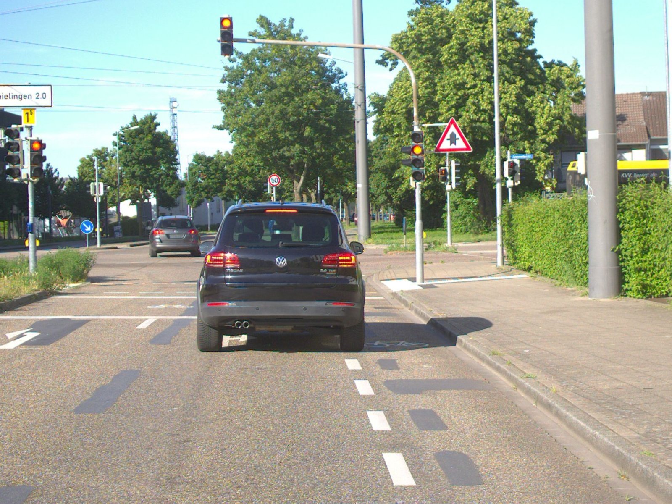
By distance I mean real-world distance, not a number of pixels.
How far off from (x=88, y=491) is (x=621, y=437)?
134 inches

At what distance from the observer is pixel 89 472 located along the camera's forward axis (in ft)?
28.2

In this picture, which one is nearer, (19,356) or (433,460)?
(433,460)

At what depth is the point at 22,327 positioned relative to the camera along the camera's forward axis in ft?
63.1

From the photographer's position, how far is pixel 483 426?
34.2ft

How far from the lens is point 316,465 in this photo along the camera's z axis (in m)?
8.78

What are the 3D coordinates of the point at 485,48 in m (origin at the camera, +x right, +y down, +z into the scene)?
(6.33, -8.53, 60.76)

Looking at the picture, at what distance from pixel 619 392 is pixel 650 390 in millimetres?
257

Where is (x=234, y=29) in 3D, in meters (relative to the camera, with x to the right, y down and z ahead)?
(-2.15, -4.68, 30.44)

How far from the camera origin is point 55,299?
2584 centimetres

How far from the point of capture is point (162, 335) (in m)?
18.2

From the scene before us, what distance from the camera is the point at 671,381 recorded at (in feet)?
38.5

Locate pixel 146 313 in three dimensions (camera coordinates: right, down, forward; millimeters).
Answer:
(-2982, 963, 22652)

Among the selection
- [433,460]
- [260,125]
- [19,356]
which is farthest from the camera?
[260,125]

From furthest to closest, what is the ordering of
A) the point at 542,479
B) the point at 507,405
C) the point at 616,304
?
the point at 616,304 → the point at 507,405 → the point at 542,479

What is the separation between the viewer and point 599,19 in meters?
22.0

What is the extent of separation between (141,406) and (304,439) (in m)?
2.22

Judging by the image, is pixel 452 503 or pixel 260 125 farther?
pixel 260 125

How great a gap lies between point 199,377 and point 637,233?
10.7m

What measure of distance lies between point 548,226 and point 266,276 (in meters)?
15.9

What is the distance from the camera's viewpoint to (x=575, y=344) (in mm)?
15280

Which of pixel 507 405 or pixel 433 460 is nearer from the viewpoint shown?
pixel 433 460

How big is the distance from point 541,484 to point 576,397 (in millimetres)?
2894
